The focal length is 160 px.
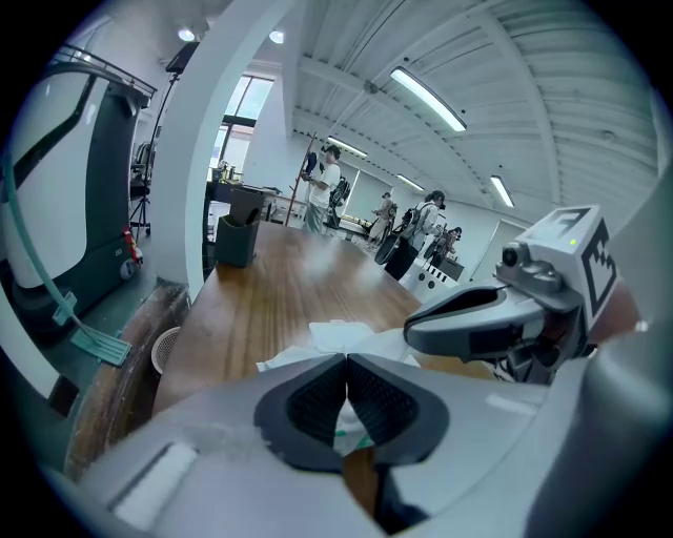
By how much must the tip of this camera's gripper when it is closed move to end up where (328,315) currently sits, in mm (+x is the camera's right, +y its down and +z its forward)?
(-30, 30, 189)

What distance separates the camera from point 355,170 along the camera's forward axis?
471.9 centimetres

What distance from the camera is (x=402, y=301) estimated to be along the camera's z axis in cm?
46.8

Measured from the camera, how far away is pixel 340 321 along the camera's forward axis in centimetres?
29.7

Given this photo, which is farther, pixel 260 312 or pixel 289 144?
pixel 289 144

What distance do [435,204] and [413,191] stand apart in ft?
13.523

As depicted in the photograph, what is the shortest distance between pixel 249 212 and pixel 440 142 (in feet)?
11.108

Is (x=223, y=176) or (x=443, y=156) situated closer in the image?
(x=223, y=176)

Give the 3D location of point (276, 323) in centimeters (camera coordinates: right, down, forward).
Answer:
(-10.2, 8.0, 23.7)

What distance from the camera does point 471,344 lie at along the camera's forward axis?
8.7 centimetres

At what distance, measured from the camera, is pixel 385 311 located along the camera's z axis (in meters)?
0.384

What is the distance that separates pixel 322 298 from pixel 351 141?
15.313 ft

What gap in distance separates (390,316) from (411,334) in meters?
0.269

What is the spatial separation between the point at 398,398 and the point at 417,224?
193.4cm

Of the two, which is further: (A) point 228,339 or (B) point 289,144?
(B) point 289,144

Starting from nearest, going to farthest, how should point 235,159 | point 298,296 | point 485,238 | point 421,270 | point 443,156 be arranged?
point 298,296
point 421,270
point 443,156
point 485,238
point 235,159

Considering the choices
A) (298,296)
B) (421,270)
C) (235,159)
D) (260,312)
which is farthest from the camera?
(235,159)

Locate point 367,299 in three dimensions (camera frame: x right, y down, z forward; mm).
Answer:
(71, 71, 406)

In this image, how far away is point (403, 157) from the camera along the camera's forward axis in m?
3.361

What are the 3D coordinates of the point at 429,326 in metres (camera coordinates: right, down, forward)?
(0.066, 0.040, 0.106)

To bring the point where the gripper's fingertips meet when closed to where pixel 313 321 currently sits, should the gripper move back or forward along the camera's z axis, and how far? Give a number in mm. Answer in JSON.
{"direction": "forward", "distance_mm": 163}

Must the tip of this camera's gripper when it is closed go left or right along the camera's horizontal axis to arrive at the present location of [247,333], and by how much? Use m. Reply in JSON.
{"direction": "left", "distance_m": 0.138}

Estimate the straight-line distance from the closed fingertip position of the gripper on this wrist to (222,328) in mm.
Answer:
190

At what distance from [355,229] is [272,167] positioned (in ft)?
11.008

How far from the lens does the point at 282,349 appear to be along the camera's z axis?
0.653 feet

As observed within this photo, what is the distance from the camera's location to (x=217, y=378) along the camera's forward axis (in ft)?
0.420

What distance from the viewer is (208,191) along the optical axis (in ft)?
3.113
